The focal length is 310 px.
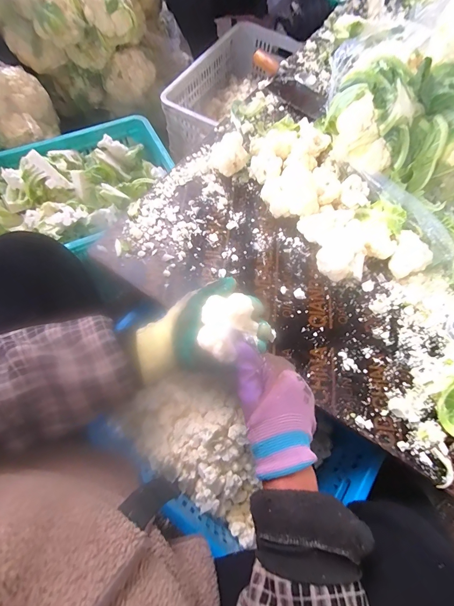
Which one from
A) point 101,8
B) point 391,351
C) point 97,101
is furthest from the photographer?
point 97,101

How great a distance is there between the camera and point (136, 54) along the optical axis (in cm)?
102.7

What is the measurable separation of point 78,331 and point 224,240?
334 millimetres

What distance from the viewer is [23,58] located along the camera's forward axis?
102.0 centimetres

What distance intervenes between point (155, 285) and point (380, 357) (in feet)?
1.319

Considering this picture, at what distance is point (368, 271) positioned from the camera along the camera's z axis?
59.3cm

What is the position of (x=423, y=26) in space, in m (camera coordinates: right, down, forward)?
(0.413, -0.581, 0.659)

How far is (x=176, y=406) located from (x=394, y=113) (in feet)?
2.314

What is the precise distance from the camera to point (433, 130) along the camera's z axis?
61.8cm

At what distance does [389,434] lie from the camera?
1.552ft

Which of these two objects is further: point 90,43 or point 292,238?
point 90,43

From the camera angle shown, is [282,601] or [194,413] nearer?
[282,601]

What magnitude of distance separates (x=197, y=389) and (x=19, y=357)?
0.408 metres

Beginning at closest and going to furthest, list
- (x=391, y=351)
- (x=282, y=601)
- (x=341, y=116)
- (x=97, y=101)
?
(x=282, y=601) → (x=391, y=351) → (x=341, y=116) → (x=97, y=101)

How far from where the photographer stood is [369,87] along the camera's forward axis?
1.829 ft

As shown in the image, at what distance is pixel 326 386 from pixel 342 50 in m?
0.714

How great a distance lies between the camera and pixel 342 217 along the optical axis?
0.597 m

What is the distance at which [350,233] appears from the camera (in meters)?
0.587

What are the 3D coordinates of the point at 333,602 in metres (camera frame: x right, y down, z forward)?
(0.087, 0.245, 0.256)

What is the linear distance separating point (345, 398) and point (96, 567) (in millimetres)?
394

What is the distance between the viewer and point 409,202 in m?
0.602

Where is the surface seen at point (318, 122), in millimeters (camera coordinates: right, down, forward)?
(215, -422, 737)

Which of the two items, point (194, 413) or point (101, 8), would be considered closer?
point (194, 413)
